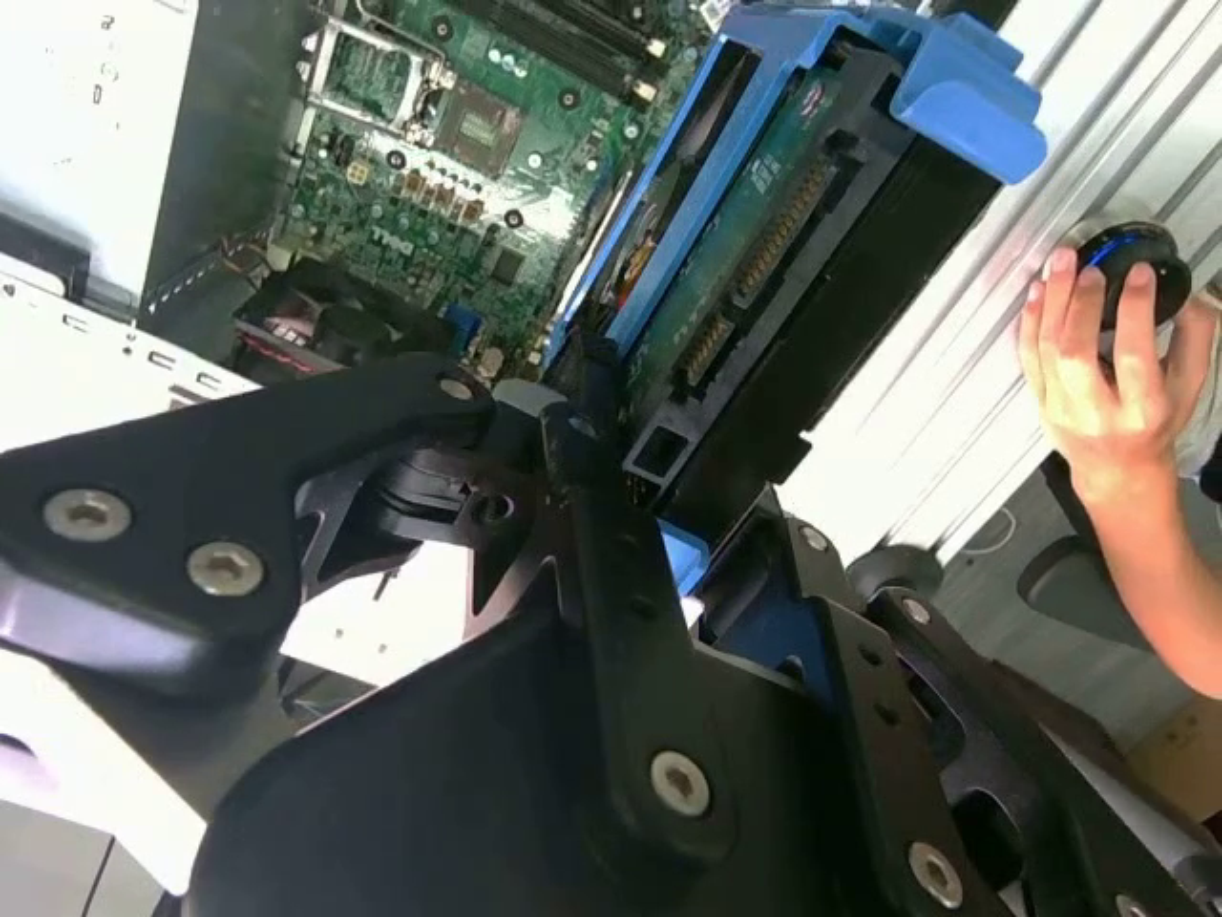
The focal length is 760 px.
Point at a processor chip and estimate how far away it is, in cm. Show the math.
Location: (482, 125)
Edges: (445, 113), (512, 146)
Apparent size = √((512 - 445)² + (146 - 113)²) = 75 px
Real size ≈ 4.0 cm
Depth = focal length × real size / apparent size = 760 × 4.0 / 75 = 40.5 cm
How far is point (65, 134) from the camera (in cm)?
30.0
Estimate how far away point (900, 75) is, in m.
0.093
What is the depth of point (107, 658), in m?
0.062
